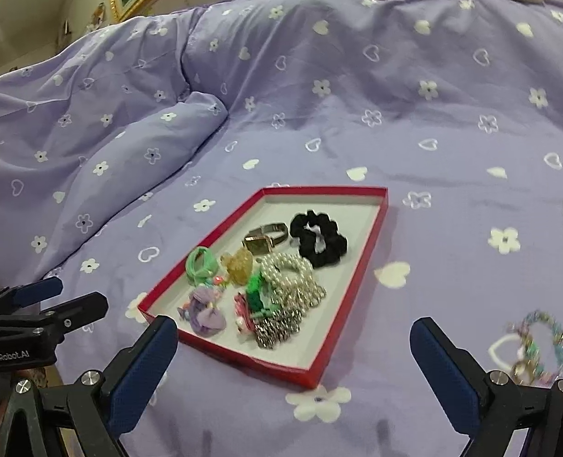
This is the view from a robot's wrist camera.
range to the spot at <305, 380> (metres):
0.173
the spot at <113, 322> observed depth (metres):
0.305
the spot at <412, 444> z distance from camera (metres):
0.118
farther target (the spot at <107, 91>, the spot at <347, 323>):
spot at <107, 91>
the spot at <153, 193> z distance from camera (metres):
0.658
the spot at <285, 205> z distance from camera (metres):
0.455
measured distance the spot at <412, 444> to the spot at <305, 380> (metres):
0.086
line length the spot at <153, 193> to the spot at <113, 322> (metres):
0.426
